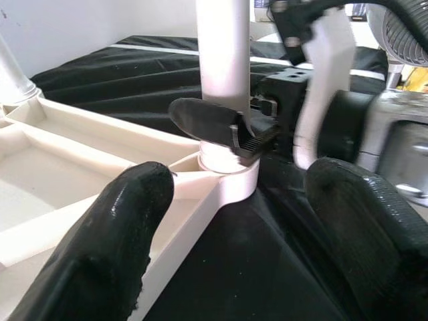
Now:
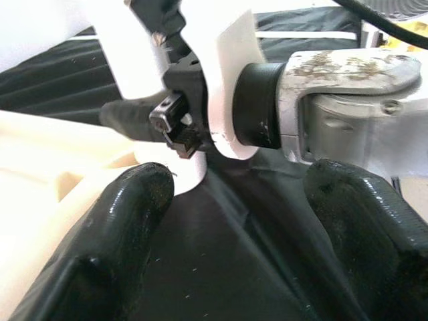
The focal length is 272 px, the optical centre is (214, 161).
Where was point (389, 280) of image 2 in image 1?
on the gripper
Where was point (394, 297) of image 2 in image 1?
on the gripper
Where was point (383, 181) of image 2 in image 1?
on the gripper
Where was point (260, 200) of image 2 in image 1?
[299, 216]
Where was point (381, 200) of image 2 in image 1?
on the gripper
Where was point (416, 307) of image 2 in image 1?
on the gripper
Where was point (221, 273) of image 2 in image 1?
[266, 278]
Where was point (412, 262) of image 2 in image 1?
on the gripper
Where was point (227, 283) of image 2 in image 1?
[271, 288]
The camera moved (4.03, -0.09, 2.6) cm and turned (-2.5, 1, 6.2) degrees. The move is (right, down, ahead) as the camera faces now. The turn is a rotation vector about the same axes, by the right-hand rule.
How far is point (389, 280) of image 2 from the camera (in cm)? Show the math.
In image 1: it moves with the camera, so can't triangulate
Estimated depth ≈ 6.0 cm
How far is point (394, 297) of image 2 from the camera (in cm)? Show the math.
In image 1: it moves with the camera, so can't triangulate
Estimated depth ≈ 5.8 cm
